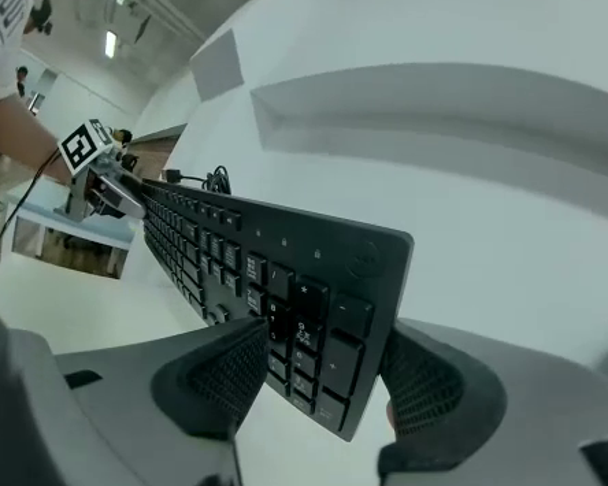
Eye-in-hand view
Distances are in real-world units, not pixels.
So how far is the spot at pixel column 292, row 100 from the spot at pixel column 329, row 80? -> 18.7 cm
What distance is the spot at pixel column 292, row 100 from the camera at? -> 57.6 cm
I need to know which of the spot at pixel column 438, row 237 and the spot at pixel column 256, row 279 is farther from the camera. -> the spot at pixel column 438, row 237
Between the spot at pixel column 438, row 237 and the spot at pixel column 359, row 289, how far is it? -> 37.1 cm
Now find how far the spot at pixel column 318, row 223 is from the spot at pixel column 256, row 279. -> 4.6 cm
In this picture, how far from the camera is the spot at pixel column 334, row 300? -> 8.1 cm
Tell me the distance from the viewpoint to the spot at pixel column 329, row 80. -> 42.6 cm
